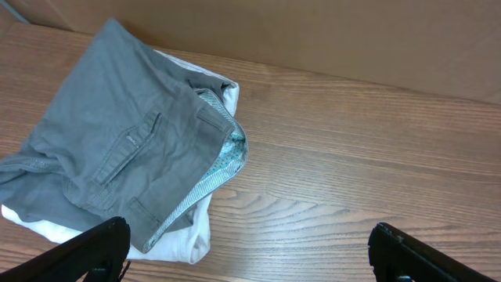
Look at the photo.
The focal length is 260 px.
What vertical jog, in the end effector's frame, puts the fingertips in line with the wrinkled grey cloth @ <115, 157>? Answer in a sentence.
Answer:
Move 3 inches down.
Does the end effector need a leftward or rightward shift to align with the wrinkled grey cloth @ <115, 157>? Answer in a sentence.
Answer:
I'd say left.
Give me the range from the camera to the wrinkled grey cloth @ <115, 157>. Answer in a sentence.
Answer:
The depth is 12 inches.
